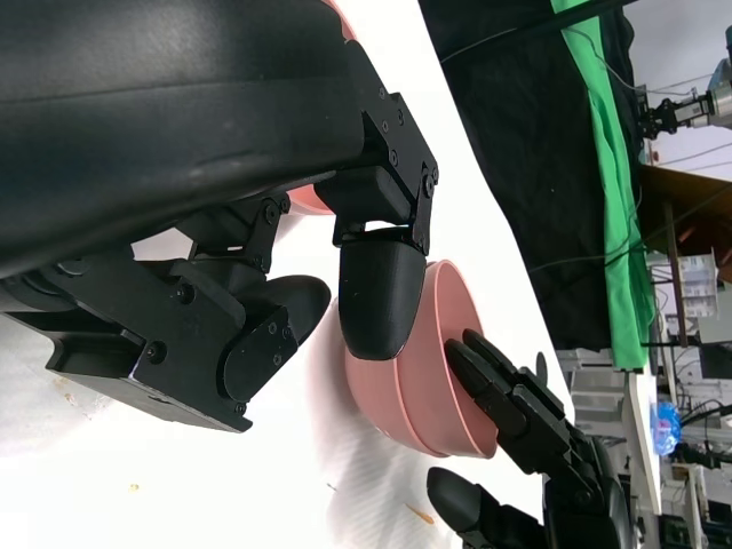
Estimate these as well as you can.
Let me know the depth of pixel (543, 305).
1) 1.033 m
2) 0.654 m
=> 1
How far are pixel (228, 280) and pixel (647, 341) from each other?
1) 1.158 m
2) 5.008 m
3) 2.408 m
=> 1
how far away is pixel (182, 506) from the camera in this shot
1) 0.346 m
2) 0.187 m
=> 2
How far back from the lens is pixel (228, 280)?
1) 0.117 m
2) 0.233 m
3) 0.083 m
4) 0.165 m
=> 1
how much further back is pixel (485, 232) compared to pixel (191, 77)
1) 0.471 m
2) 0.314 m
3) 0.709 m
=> 1
